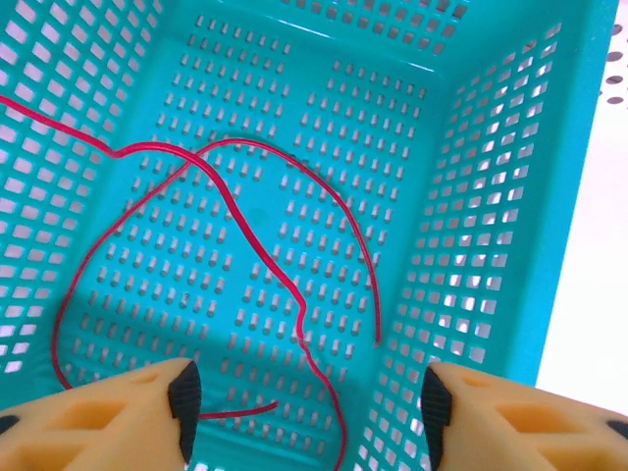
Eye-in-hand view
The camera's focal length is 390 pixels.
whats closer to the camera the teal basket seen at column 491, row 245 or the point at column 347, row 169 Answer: teal basket seen at column 491, row 245
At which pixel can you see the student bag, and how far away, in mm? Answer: Not in frame
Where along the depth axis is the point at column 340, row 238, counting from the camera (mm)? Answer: 251
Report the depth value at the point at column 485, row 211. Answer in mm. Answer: 189
